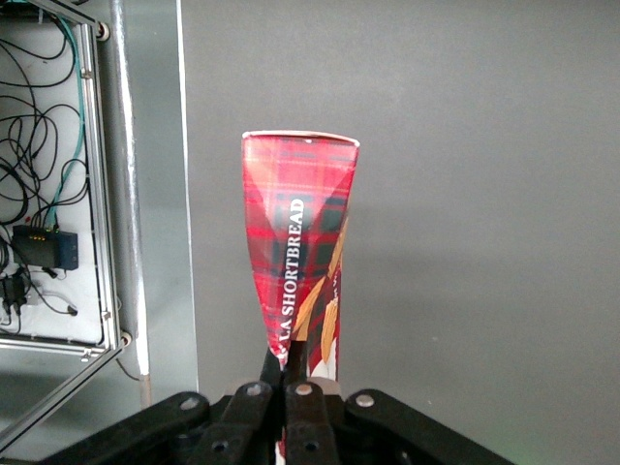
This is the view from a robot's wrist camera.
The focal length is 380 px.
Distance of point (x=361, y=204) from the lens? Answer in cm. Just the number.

55.2

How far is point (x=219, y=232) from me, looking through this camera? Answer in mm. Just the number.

587

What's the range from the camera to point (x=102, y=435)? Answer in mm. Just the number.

96

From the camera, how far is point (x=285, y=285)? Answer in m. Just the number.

0.128

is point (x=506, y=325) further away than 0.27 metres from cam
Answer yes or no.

yes

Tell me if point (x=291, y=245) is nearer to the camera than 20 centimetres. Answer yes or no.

yes

